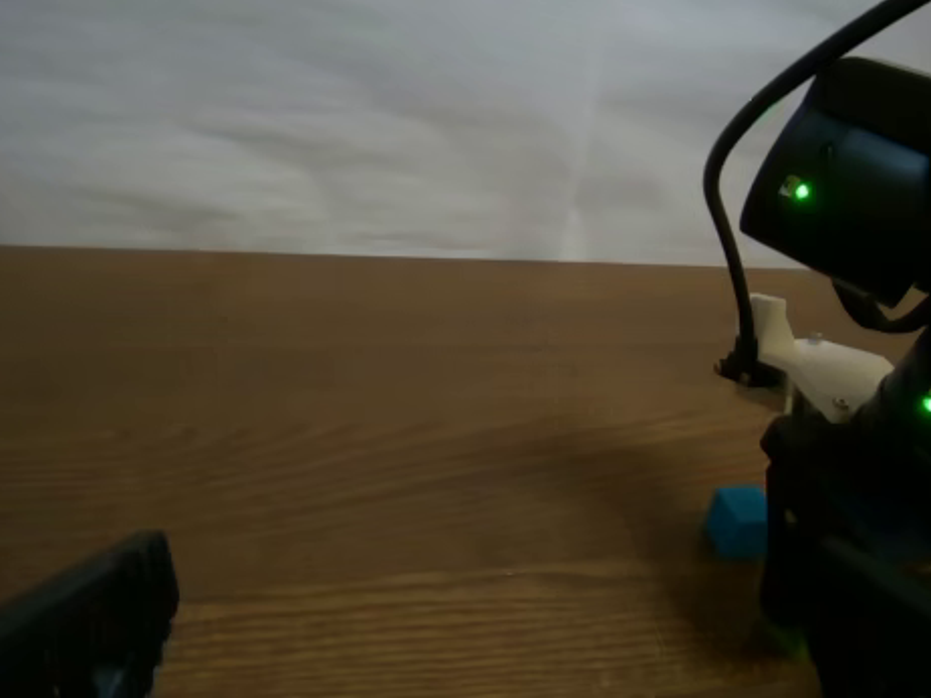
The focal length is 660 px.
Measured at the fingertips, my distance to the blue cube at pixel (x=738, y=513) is 11 inches.
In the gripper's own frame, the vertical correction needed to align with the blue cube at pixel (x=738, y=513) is 6 inches down.
